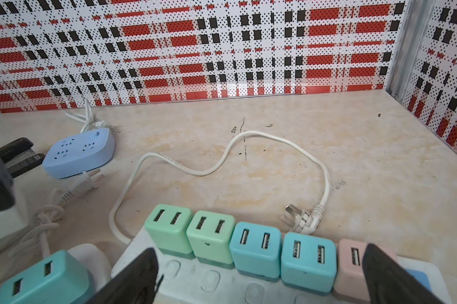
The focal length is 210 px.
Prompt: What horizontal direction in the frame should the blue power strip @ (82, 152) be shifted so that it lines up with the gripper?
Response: right

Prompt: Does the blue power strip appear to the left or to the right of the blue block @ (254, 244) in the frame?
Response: left

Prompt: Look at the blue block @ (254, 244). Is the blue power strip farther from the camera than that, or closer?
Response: farther

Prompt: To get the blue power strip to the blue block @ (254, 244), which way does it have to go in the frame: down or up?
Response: down

